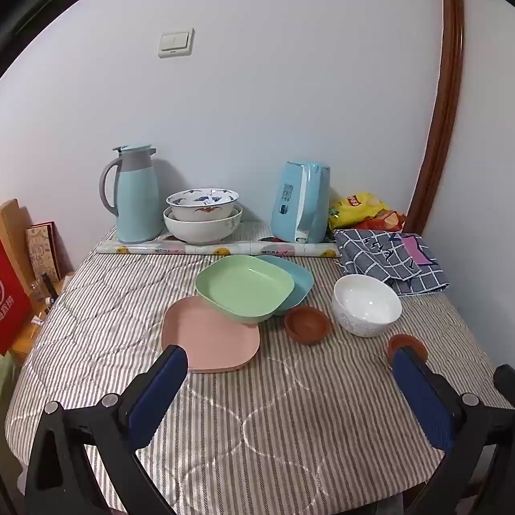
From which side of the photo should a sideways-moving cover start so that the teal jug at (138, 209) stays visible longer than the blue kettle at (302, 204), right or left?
right

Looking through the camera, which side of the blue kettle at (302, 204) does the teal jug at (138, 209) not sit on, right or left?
right

